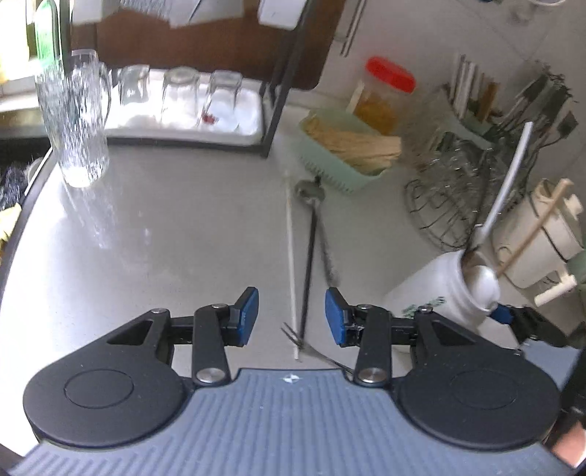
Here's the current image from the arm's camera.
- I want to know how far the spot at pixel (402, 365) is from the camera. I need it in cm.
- 27.7 cm from the camera.
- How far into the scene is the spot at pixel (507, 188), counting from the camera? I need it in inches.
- Depth: 7.0 in.
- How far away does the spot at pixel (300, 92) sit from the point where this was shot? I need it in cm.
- The depth is 48.8 cm.
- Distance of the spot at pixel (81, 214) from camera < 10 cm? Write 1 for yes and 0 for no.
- 0
